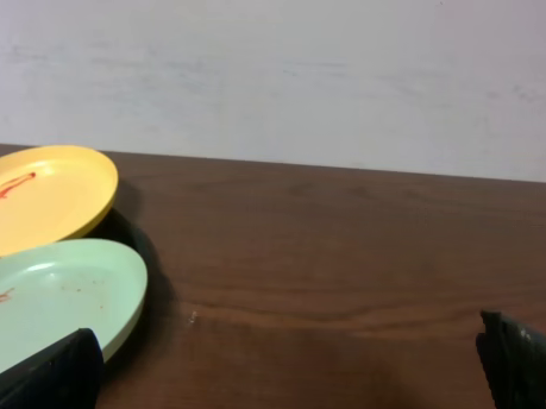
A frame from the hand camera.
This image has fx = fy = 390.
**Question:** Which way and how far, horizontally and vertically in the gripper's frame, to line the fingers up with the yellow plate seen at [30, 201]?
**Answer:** Left by 27.8 cm, then down by 9.4 cm

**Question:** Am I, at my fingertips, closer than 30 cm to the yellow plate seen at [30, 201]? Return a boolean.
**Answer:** False

